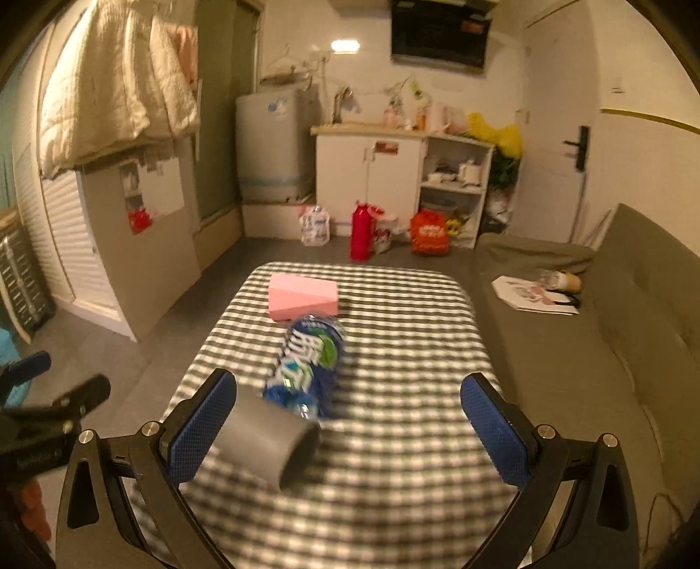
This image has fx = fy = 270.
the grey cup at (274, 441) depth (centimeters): 17
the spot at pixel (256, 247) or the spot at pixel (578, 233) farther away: spot at pixel (256, 247)
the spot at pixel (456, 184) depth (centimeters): 170
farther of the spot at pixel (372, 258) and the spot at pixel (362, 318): spot at pixel (372, 258)
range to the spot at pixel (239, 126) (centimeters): 145
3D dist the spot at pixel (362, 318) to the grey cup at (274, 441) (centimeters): 25
